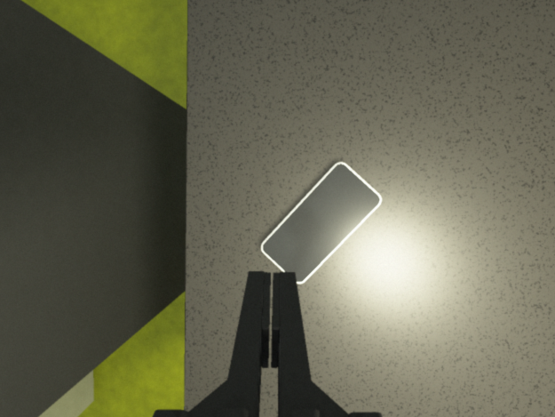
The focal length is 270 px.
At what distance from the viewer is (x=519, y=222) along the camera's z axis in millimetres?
327

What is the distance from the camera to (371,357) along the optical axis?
35.8cm

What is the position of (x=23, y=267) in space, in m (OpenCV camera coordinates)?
(-0.450, 0.103, 0.480)

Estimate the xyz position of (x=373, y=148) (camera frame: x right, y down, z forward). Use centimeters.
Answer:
(11.9, -7.5, 33.8)

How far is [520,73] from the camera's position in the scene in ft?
1.034

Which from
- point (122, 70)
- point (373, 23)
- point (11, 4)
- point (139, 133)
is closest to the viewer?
point (373, 23)

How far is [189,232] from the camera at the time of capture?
371 millimetres

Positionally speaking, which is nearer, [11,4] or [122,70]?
[11,4]

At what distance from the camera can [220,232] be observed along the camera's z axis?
0.366 meters

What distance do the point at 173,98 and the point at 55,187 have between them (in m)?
0.922

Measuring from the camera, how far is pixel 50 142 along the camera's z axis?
52.0 centimetres

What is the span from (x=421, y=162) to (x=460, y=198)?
6.5 cm

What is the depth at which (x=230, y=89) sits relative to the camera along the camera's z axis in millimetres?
351

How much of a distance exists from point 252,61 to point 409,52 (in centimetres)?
19.1

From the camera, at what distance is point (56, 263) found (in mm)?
544

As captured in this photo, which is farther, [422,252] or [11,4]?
[11,4]

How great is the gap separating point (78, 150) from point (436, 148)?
67.5 cm
